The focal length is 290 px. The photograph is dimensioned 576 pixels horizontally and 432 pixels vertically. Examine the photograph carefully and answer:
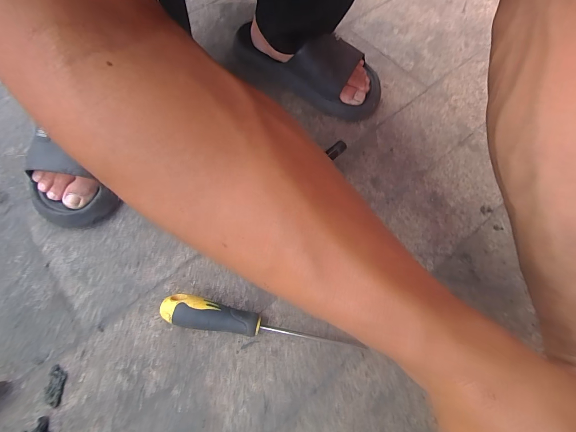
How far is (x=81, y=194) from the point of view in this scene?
35.7 cm

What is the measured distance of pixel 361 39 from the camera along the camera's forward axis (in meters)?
0.52

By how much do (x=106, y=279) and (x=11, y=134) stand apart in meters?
0.28

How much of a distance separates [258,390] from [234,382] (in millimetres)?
27

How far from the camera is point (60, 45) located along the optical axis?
10.1 cm

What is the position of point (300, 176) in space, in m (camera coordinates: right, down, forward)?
(0.005, -0.016, 0.118)

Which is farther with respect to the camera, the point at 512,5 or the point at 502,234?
the point at 502,234

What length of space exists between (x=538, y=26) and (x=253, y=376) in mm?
365

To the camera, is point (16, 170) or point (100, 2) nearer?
point (100, 2)

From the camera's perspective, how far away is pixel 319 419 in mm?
295

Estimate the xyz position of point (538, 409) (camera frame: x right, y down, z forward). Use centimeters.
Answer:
(9.5, 7.3, 10.9)

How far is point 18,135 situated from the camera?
0.42 metres

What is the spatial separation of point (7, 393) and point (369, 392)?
0.37 metres

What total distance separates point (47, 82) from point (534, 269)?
0.27 meters

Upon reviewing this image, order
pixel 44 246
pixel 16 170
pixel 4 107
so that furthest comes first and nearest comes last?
1. pixel 4 107
2. pixel 16 170
3. pixel 44 246

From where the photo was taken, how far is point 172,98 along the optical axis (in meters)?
0.11

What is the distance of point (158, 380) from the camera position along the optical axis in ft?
1.00

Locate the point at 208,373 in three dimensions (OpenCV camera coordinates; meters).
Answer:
(-0.086, 0.170, 0.309)

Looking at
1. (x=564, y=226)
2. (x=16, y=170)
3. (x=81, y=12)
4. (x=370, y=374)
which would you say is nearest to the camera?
(x=81, y=12)

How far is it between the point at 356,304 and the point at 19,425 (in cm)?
37.7

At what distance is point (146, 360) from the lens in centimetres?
31.1

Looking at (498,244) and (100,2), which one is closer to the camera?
(100,2)

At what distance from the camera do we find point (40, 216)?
0.37m
